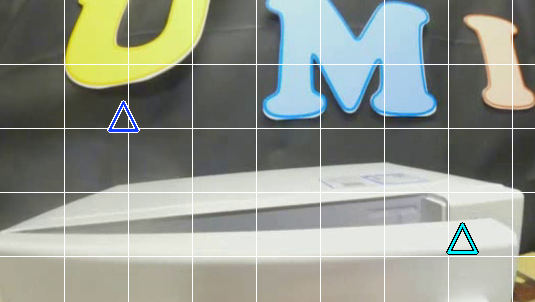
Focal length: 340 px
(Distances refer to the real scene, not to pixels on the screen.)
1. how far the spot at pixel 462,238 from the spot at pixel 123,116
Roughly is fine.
61 cm
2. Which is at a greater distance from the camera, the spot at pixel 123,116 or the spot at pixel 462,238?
The spot at pixel 123,116
